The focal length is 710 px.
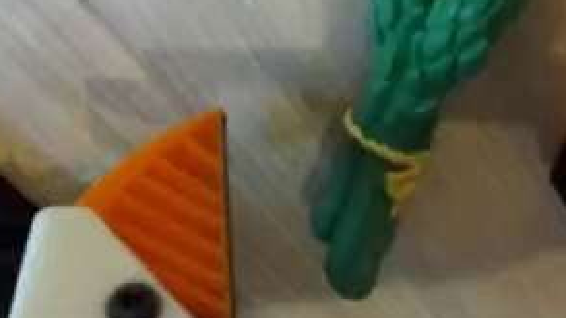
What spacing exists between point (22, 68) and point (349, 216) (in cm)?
9.8

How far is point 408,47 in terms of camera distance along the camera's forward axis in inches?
6.69

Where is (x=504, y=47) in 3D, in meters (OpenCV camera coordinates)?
(0.057, -0.029, 0.189)

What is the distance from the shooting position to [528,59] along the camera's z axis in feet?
0.626

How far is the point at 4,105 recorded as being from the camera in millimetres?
194

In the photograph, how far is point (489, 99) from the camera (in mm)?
196

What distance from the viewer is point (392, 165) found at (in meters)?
0.188

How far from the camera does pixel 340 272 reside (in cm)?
20.0

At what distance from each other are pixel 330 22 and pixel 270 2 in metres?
0.016

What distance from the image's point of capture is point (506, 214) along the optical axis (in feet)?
0.707

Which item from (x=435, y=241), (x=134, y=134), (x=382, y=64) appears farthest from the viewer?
(x=435, y=241)

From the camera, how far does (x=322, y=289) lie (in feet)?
0.752

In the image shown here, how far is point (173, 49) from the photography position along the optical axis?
18.7cm

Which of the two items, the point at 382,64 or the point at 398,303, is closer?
the point at 382,64

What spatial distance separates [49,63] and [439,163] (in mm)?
113

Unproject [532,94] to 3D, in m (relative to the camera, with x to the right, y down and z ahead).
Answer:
(0.066, -0.017, 0.196)

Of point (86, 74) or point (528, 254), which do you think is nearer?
point (86, 74)

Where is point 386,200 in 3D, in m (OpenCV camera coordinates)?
(0.027, 0.011, 0.192)

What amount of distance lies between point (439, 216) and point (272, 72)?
6.8cm

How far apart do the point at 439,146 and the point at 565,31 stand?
0.142 ft

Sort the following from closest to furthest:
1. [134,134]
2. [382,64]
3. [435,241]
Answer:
1. [382,64]
2. [134,134]
3. [435,241]

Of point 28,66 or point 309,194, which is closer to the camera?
point 28,66
